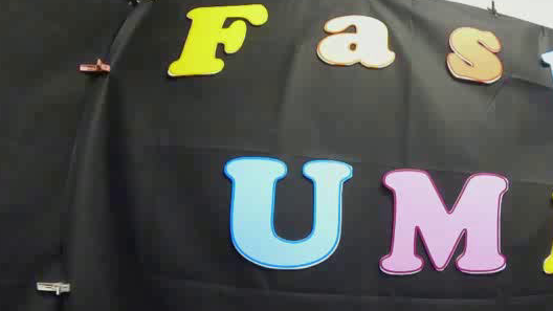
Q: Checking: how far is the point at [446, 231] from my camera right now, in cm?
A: 80.3 cm
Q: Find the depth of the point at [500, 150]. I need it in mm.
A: 862 mm
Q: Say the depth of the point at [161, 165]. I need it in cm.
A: 97.4 cm
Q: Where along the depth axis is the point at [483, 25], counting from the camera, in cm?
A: 102.0 cm
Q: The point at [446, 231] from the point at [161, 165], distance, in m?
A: 0.828 m
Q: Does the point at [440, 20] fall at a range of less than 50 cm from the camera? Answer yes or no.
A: no
